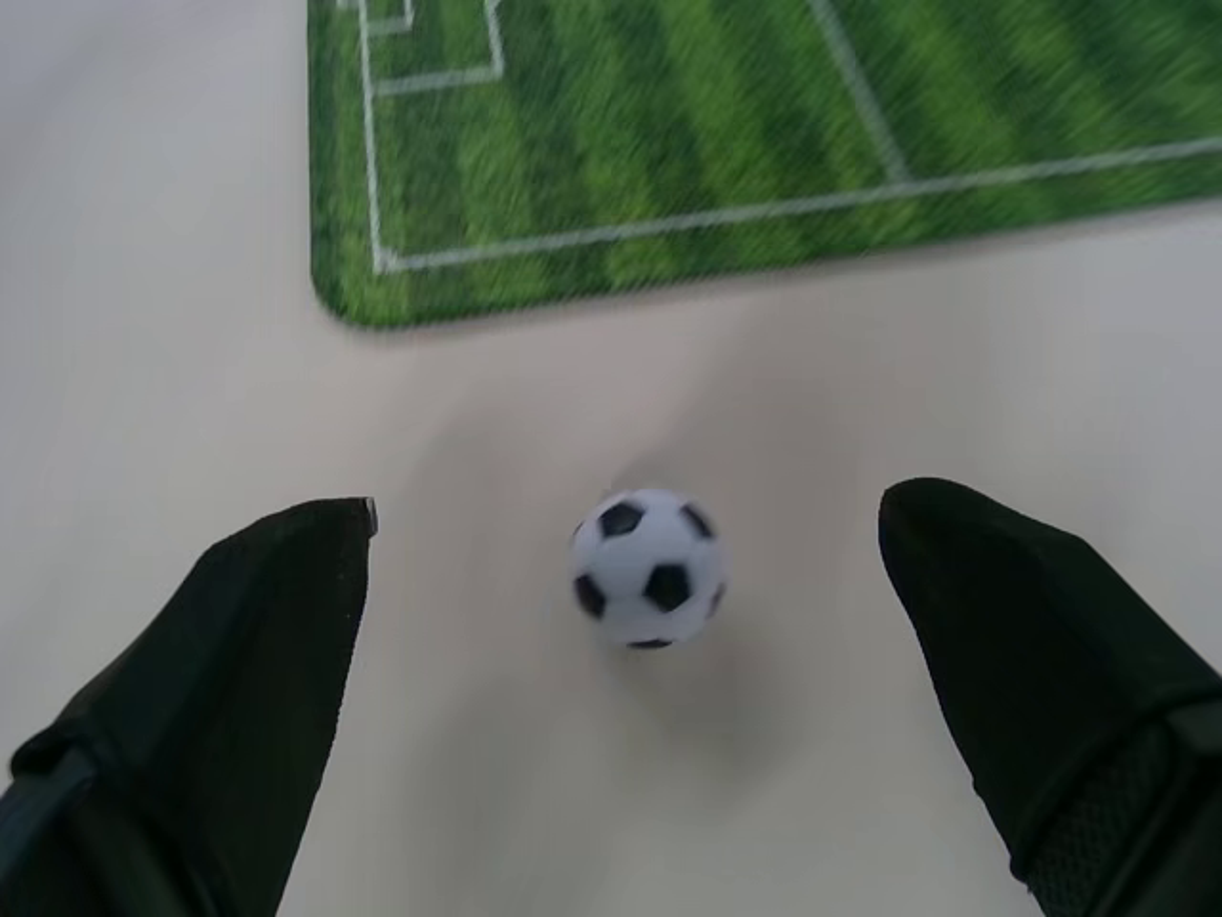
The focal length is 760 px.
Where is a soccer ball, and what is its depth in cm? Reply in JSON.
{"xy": [646, 562], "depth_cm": 10.7}
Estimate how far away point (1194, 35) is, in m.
0.167
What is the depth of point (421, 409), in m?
0.139
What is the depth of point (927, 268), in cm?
14.7
